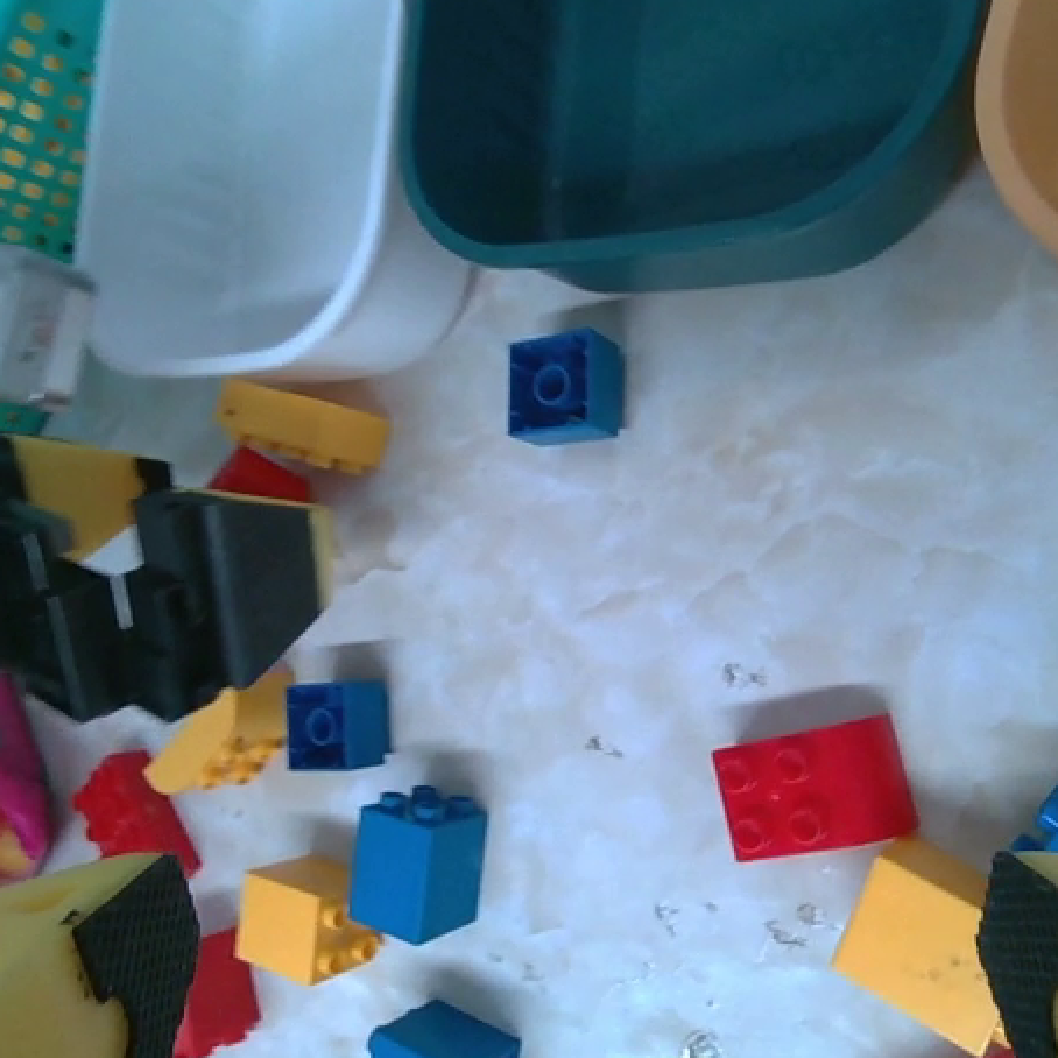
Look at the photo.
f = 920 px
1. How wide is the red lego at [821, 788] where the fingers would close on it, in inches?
1.2 inches
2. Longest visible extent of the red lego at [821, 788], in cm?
4.9 centimetres
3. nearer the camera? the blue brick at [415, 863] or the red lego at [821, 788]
the red lego
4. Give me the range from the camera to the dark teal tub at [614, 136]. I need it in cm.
31.3 centimetres
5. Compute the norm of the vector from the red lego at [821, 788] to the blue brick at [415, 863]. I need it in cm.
13.3 centimetres
